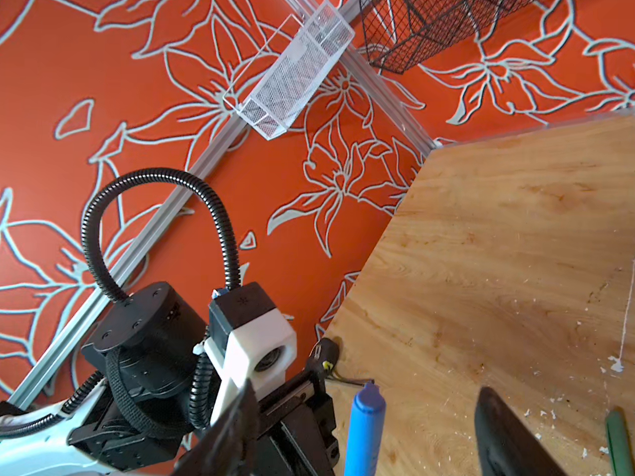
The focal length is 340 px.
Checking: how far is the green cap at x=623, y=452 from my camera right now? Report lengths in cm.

28.0 centimeters

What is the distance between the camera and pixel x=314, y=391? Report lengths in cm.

26.5 centimeters

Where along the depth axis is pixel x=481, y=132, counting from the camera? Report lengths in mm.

748 millimeters

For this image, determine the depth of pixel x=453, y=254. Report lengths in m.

0.608 meters

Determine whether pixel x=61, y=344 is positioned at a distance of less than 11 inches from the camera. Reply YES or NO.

NO

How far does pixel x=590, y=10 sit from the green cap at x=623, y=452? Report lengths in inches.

20.3 inches

